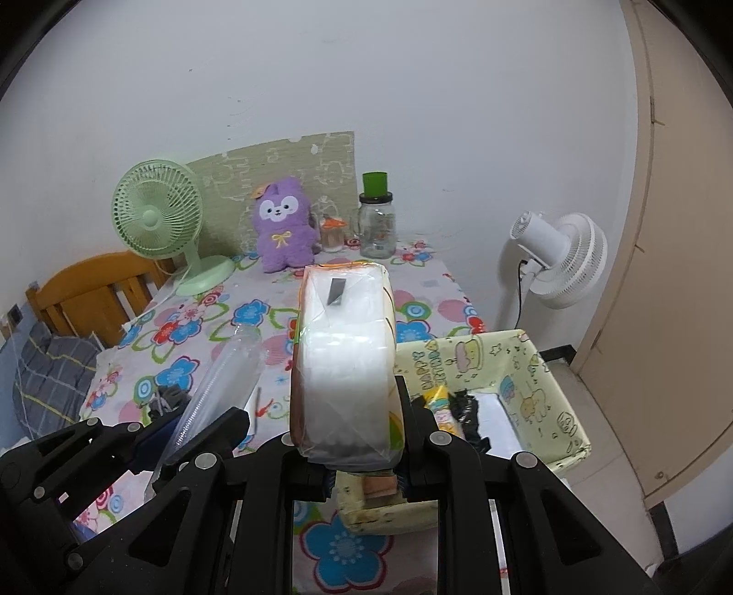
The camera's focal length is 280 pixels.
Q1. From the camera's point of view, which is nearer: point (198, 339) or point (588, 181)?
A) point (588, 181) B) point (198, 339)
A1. B

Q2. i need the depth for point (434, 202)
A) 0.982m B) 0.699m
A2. B

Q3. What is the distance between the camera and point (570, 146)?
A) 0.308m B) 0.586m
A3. B

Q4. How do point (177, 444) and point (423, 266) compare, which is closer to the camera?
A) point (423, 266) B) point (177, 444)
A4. B

